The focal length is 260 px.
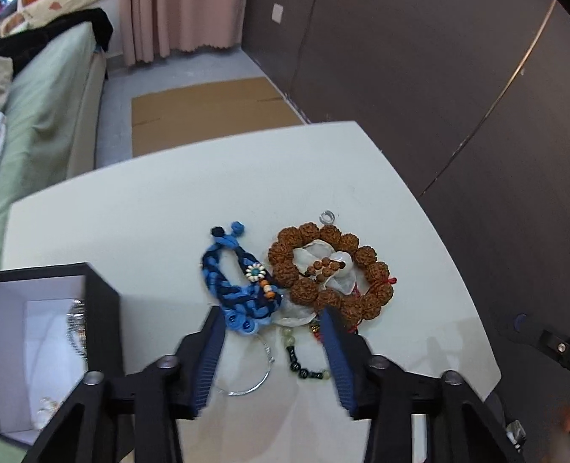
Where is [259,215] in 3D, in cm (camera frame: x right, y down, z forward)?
(-2.1, -1.4, 22.1)

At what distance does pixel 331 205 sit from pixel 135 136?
914mm

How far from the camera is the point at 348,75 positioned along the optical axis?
721 millimetres

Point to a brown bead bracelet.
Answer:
[329, 270]

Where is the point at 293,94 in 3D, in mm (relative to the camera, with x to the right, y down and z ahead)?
(43, -610, 1044)

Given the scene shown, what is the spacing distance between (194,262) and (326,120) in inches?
34.22

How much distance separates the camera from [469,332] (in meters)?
0.20

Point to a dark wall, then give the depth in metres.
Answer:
(439, 78), 0.456 metres

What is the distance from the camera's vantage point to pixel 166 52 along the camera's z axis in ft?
3.57

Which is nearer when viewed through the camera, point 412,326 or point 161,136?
point 412,326

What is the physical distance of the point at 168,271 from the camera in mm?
181

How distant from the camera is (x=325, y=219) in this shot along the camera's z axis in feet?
0.75

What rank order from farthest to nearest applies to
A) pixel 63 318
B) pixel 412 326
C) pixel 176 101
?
pixel 176 101 > pixel 412 326 > pixel 63 318

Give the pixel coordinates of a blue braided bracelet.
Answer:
[238, 281]

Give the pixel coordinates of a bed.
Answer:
(37, 120)

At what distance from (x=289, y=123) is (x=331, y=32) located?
1.376 ft

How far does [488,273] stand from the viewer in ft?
1.56

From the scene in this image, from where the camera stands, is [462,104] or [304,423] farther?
[462,104]

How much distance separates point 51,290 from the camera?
0.12 meters

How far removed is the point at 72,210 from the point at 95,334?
0.15 meters

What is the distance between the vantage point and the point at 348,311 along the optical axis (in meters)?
0.16

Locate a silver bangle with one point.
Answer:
(253, 374)

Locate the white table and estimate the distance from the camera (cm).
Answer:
(143, 221), 19.6 cm
